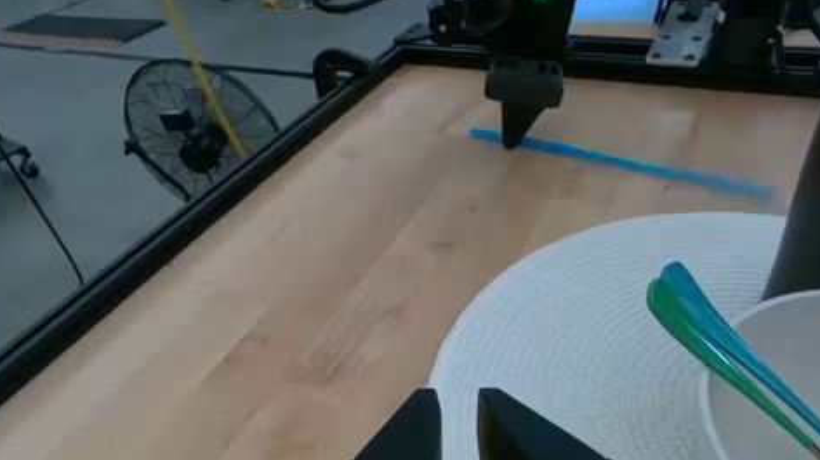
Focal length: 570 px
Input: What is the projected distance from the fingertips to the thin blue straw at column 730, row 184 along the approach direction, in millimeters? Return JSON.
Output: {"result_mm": 345}
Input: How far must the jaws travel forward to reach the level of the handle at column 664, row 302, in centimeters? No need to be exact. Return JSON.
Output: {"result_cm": 11}
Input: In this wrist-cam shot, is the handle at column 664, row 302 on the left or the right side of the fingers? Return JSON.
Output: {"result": "right"}
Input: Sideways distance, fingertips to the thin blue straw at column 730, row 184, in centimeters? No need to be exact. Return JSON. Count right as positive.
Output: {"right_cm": 24}
